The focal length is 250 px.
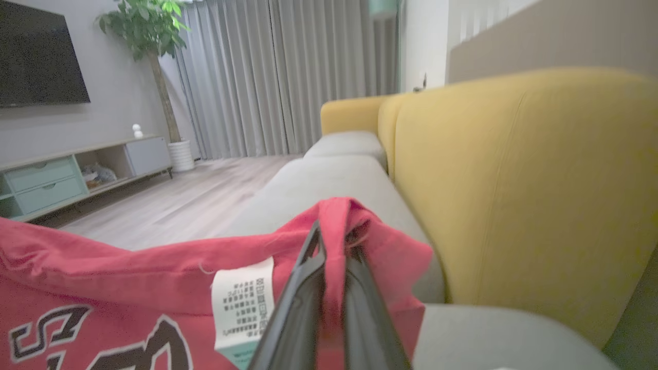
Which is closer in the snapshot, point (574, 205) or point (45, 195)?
point (574, 205)

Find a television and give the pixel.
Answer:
(36,51)

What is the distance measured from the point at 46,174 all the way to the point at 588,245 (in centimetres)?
263.6

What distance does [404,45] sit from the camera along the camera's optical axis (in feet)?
8.848

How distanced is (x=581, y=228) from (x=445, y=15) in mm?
1506

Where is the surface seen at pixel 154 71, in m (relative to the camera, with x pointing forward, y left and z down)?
(2.787, 1.969, -1.509)

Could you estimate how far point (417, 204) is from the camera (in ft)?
2.720

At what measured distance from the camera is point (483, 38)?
1.001 m

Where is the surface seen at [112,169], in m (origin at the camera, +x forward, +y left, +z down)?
(2.323, 2.036, -0.339)

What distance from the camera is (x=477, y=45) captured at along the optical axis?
3.463 ft

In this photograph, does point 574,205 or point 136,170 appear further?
point 136,170

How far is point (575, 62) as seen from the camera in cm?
55.8

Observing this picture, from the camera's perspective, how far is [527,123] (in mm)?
352

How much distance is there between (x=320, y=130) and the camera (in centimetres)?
348.4

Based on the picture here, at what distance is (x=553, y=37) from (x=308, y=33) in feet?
10.113

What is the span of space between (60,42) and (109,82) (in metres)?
0.512

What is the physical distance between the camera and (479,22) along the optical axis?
4.201ft

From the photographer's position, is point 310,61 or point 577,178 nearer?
point 577,178
